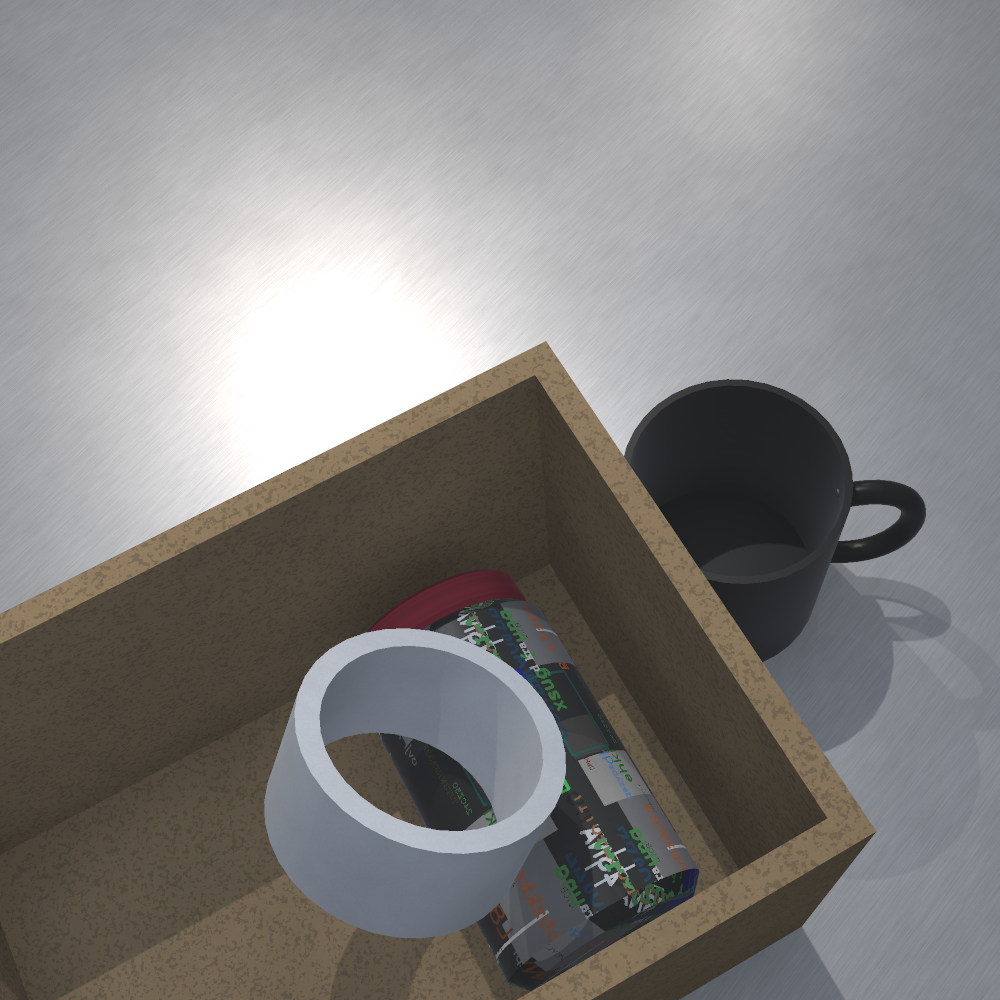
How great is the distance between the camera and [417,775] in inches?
21.16

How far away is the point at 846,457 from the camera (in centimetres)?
54.9

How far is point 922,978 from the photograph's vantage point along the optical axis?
0.56 m

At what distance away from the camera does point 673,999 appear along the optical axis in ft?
1.78

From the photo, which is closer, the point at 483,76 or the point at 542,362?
the point at 542,362

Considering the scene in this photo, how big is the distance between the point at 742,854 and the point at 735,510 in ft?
0.54

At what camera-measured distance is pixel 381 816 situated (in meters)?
0.43

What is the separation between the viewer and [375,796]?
23.57 inches

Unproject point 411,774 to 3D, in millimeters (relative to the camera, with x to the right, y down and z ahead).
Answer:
(-34, 106, 541)

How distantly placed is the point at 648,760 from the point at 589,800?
9.3 centimetres

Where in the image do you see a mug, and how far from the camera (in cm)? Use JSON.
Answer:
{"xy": [761, 499], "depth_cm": 64.6}

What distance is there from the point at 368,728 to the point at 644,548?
0.12m

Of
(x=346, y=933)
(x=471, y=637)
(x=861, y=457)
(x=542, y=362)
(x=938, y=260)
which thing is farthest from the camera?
(x=938, y=260)

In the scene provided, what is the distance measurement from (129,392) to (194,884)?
25.0 cm

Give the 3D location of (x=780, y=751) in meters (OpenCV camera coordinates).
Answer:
(0.086, 0.077, 0.430)

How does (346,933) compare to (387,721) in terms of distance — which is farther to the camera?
(346,933)

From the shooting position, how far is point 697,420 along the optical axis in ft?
1.93

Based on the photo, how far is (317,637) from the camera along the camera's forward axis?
57.9 cm
